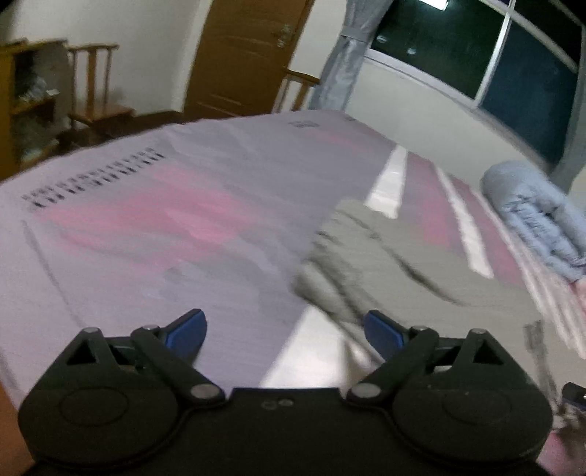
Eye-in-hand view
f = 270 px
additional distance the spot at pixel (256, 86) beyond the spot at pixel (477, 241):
118.2 cm.
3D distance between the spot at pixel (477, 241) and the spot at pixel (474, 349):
50.0 cm.
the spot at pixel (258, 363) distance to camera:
14.6 cm.
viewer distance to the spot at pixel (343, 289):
18.7 cm.
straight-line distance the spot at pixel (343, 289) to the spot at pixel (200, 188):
17.6 cm.
